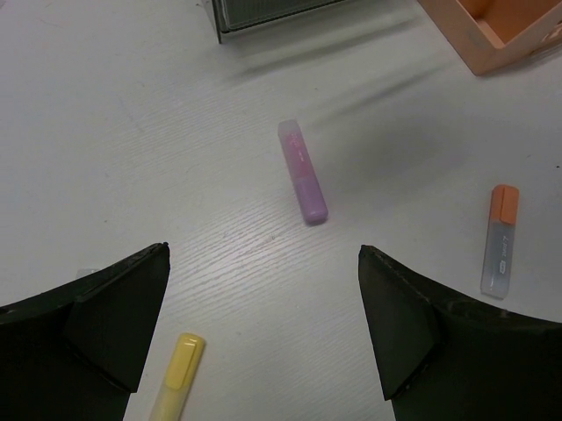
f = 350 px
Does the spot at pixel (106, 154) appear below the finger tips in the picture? No
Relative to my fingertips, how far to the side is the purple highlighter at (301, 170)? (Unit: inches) Right by 1.3 in
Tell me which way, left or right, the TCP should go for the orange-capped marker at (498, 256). Right
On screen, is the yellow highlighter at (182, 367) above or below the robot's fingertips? Below
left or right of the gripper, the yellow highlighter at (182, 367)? Left
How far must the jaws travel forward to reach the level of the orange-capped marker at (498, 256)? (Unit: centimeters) 9.9 cm
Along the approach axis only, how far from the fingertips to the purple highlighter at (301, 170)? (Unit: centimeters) 17.9 cm
